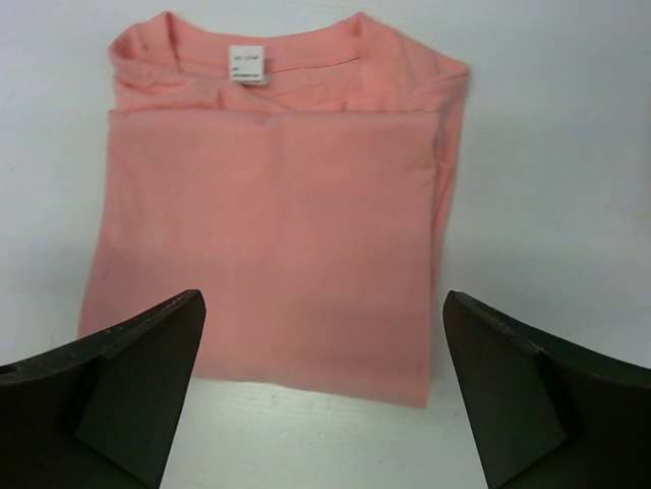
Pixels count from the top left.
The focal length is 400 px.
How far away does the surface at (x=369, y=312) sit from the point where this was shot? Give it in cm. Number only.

26.6

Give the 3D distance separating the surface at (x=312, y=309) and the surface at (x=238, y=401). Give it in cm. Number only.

9.4

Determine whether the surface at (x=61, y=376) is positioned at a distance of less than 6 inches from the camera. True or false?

True

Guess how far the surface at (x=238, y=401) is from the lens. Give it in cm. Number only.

29.2

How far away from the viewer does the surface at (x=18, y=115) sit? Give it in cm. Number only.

31.2

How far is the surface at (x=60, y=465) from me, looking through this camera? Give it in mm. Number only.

71

